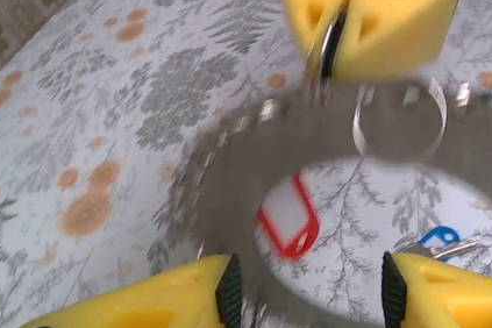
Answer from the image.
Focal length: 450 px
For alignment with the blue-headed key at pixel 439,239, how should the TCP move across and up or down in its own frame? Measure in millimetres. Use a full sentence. Aligning the claw with the blue-headed key at pixel 439,239 in the gripper's frame takes 91 millimeters right and 143 millimeters down.
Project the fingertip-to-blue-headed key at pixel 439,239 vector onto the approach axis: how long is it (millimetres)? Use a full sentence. Measured along the approach axis, the fingertips are short of the blue-headed key at pixel 439,239 by 170 millimeters.
